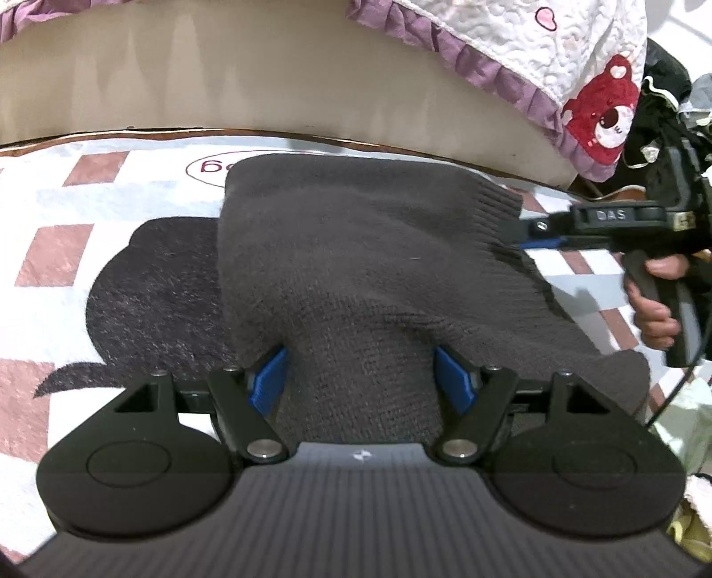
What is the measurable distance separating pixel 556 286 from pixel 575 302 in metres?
0.033

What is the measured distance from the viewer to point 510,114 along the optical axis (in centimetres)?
44.6

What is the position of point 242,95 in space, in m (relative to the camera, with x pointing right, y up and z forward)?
(-0.143, 0.217, 0.346)

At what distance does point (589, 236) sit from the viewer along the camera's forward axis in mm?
193

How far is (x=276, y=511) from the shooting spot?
4.2 cm

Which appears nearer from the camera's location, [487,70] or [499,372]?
[499,372]

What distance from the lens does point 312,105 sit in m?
0.381

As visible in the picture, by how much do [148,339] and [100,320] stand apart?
0.131 ft

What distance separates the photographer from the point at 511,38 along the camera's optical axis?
0.322 m

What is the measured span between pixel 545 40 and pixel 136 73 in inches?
20.94

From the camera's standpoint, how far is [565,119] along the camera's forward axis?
46.2cm

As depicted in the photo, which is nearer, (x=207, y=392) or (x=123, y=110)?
(x=207, y=392)

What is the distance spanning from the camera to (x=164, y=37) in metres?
0.257

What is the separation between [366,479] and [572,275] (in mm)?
429

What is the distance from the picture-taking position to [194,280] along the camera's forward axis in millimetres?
212

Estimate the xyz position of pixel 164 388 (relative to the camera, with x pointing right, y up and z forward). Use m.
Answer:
(-0.055, -0.033, 0.078)

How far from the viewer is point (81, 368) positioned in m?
0.140

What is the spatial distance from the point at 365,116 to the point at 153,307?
0.353 meters

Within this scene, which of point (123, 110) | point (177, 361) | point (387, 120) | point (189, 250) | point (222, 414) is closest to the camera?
point (222, 414)

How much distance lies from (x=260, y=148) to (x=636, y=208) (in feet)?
1.243

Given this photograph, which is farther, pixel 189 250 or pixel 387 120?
pixel 387 120

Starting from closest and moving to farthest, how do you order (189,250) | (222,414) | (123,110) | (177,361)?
(222,414), (177,361), (189,250), (123,110)

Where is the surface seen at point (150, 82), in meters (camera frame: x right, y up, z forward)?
(-0.252, 0.230, 0.291)
